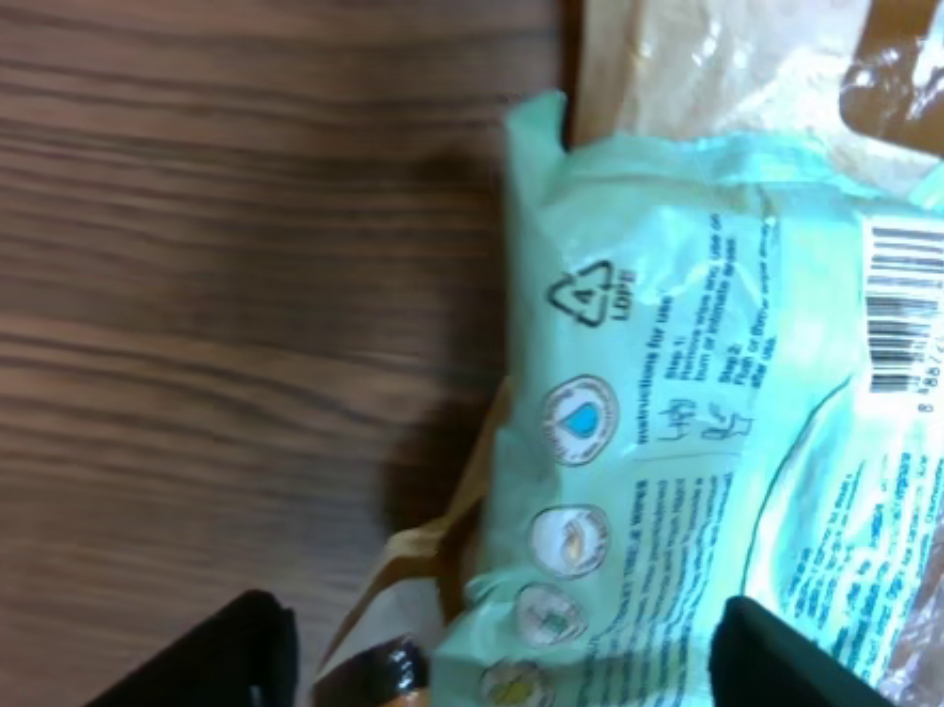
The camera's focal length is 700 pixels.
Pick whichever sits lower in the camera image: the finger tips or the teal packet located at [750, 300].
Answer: The finger tips
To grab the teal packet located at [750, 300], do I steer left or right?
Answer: Right
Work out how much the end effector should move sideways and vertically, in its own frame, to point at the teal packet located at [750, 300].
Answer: Right by 3.6 cm, up by 4.2 cm
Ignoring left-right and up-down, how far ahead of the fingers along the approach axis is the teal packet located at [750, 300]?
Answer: Approx. 1.8 cm
